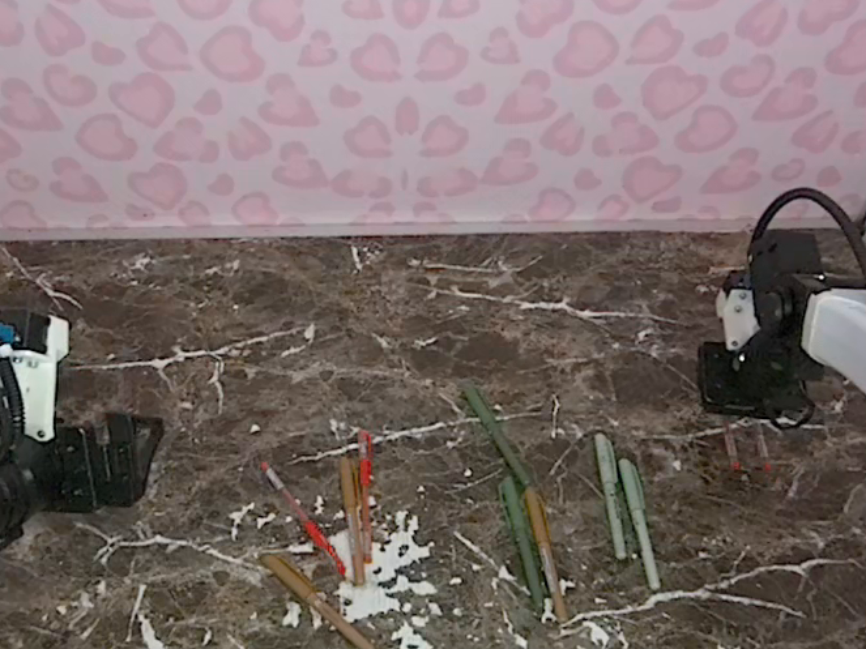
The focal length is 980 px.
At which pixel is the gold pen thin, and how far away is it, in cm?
(536, 499), 98.4 cm
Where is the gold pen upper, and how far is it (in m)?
(350, 473), 1.002 m
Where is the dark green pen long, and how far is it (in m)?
(468, 387), 1.071 m
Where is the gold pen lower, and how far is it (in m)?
(274, 560), 0.944 m
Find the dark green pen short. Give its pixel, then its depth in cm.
(513, 506), 97.7 cm
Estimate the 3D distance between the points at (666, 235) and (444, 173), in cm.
29.2
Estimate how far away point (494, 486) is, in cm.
99.8
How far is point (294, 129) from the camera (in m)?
1.151
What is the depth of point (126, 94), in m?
1.110
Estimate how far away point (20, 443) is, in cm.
67.5
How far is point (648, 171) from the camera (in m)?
1.206
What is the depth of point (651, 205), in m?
1.251
